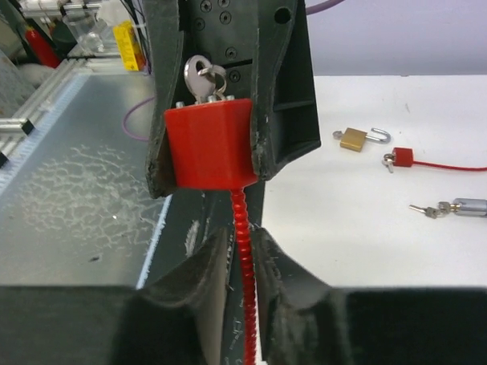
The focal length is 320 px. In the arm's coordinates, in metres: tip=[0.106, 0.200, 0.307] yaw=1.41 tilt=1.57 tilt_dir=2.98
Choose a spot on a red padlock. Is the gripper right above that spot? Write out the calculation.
Red padlock: pixel (209, 132)
Where the gripper would land: (241, 235)
Error right in the image ≈ -0.007 m
Error up in the image ≈ 0.006 m
Image right, in the arm's axes = (cos(yaw), sin(yaw)) = (cos(1.41), sin(1.41)) = (0.160, 0.987)
Image up, in the arm's axes = (-sin(yaw), cos(yaw)) = (-0.987, 0.160)
Move = error right * image right + error up * image up = -0.007 * (0.160, 0.987) + 0.006 * (-0.987, 0.160) = (-0.007, -0.006) m
Goal = tip + move = (0.106, 0.200) + (-0.007, -0.006) = (0.099, 0.194) m
Distance to move = sqrt((-0.007)^2 + (-0.006)^2) = 0.009 m
Lined up (within 0.02 m)? 0.009 < 0.02, so yes
